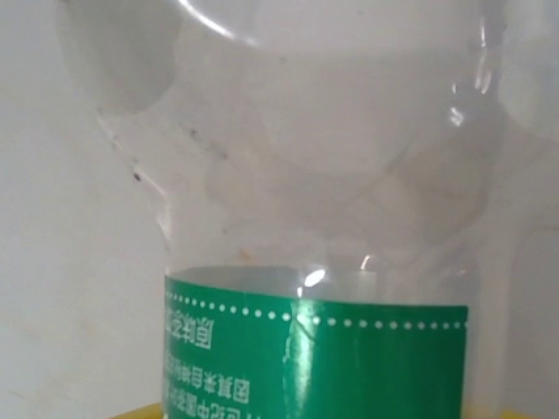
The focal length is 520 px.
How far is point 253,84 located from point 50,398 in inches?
5.18

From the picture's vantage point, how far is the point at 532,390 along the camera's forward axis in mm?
178

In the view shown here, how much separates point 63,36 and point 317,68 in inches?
3.84

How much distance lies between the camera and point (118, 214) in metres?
0.184

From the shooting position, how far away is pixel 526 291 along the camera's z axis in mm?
189

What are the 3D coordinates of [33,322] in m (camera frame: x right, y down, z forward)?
(-0.080, 0.037, 0.170)

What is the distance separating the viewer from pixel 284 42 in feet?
0.687

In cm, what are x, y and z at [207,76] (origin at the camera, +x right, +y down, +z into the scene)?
(-2.8, -5.2, 20.5)

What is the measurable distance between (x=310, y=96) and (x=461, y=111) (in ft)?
0.191

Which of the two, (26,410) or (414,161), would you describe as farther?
(414,161)

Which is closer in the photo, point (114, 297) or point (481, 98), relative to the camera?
point (114, 297)

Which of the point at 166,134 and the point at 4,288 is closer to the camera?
the point at 4,288

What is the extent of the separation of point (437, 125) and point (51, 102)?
0.469 ft

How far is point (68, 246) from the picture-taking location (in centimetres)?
17.9

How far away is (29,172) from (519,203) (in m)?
0.180

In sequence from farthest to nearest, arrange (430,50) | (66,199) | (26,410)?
(430,50) → (66,199) → (26,410)

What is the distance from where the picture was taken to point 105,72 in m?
0.201

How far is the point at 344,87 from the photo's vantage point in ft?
0.662

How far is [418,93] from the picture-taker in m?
0.199

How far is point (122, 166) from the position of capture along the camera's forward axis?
189mm

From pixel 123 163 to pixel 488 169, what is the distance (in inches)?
5.29

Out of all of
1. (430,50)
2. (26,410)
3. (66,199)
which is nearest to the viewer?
(26,410)

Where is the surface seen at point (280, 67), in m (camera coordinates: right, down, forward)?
(0.001, -0.056, 0.206)
